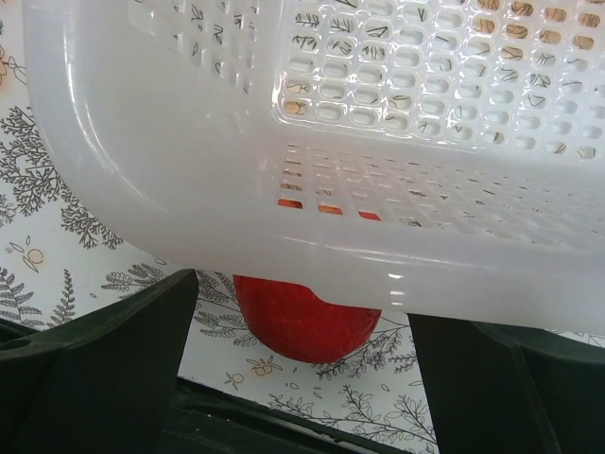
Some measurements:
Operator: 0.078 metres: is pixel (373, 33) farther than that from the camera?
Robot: Yes.
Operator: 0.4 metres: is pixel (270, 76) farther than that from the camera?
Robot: No.
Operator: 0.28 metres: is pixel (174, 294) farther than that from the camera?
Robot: No.
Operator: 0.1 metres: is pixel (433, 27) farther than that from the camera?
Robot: Yes.
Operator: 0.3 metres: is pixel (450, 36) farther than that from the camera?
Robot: No.
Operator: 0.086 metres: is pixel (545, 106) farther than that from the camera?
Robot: Yes.
